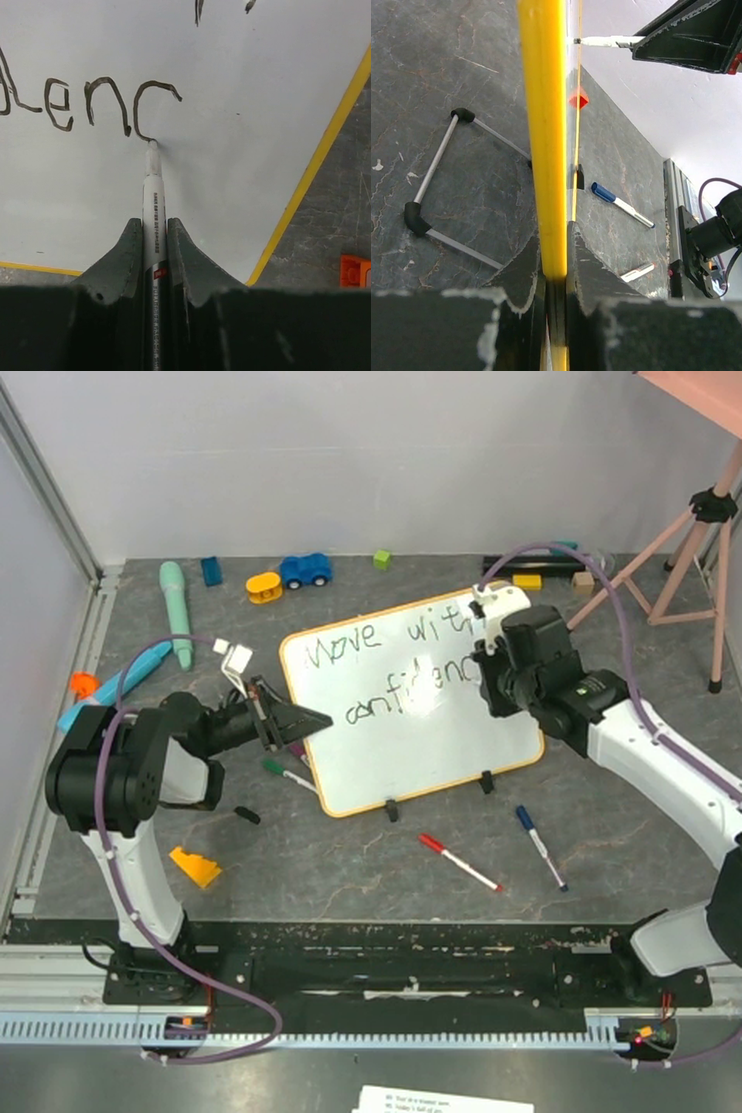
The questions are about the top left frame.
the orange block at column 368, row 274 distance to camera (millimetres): 299
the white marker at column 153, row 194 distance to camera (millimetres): 146
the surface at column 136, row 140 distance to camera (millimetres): 179
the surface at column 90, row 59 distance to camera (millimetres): 147
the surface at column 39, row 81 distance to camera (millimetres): 155
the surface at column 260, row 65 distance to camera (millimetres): 148
